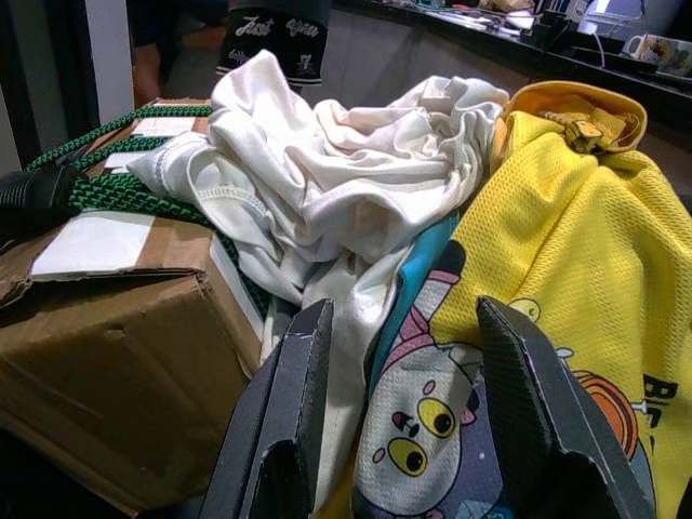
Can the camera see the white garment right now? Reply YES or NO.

YES.

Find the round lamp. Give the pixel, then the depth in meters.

I don't see the round lamp anywhere in the frame.

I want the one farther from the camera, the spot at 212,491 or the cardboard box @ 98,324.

The cardboard box @ 98,324, by depth.

